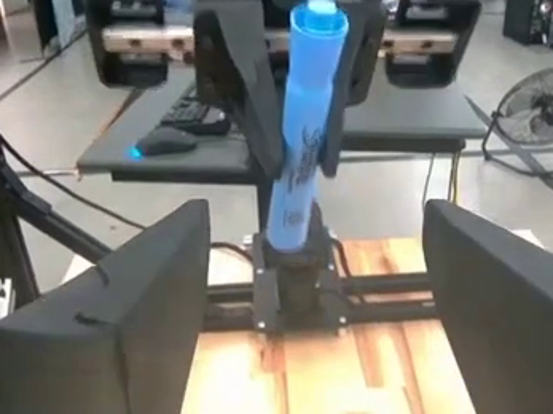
<question>Teleop check — nudging the hand 1 in forward, would it still be short of the blue marker at (x=319, y=26)? Reply YES or NO.</question>
<answer>YES</answer>
<question>Is the pointing axis of your fingers within 0.7 in of the blue marker at (x=319, y=26)? Reply YES or NO.</question>
<answer>NO</answer>
